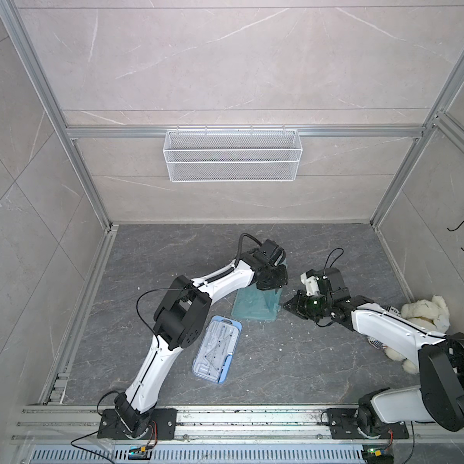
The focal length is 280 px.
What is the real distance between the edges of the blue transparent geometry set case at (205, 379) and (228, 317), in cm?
20.3
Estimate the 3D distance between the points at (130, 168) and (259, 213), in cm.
55.8
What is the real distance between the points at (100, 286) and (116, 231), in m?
0.28
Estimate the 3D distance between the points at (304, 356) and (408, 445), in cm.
31.7
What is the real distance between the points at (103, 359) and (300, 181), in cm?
93.4
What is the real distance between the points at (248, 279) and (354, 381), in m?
0.46
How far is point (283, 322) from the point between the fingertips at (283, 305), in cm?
8.1
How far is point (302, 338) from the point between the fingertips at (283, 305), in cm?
12.5
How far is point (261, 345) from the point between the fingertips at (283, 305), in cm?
14.2
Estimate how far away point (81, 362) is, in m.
0.86
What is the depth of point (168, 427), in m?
0.75
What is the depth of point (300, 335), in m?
0.91
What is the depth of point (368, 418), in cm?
65.5
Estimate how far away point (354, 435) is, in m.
0.73
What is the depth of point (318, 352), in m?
0.88
